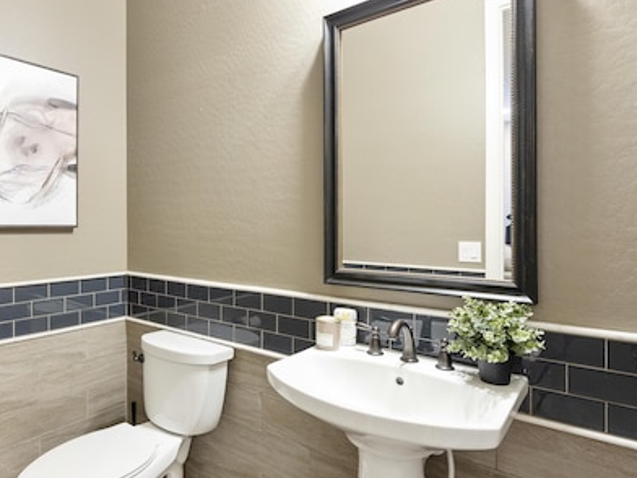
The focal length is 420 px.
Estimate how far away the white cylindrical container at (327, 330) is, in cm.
133.4
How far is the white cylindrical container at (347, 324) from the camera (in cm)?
134.0
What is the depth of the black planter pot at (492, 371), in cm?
102.1
